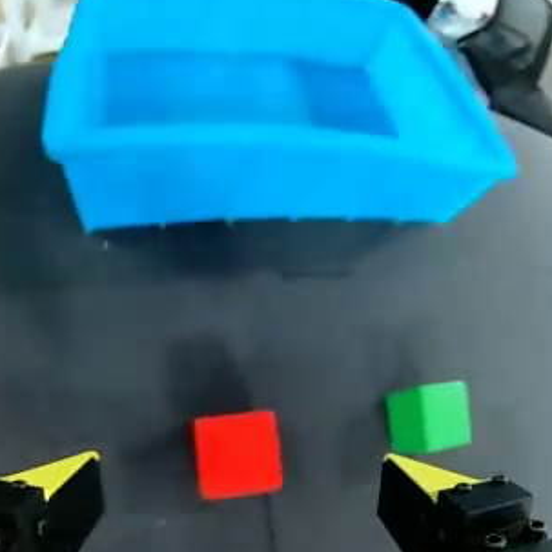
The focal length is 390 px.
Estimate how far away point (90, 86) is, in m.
0.159
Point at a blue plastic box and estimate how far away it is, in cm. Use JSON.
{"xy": [230, 95], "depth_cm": 22.0}
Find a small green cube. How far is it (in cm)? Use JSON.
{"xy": [429, 418], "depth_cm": 15.3}
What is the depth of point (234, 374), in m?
0.171
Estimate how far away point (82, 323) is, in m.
0.163
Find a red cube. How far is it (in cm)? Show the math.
Location: (237, 447)
Opposite edges: (197, 459), (279, 450)
Apparent size = √((279 − 197)² + (459 − 450)²) = 82 px
Actual size ≈ 3.0 cm
Distance from the camera = focal length × actual size ÷ apparent size = 390 × 3.0 ÷ 82 = 14.3 cm
